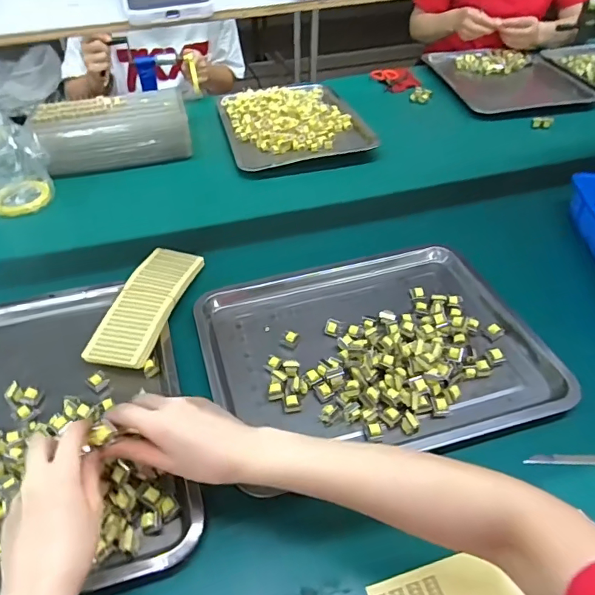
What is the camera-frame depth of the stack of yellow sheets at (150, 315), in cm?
62.3
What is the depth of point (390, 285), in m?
0.564
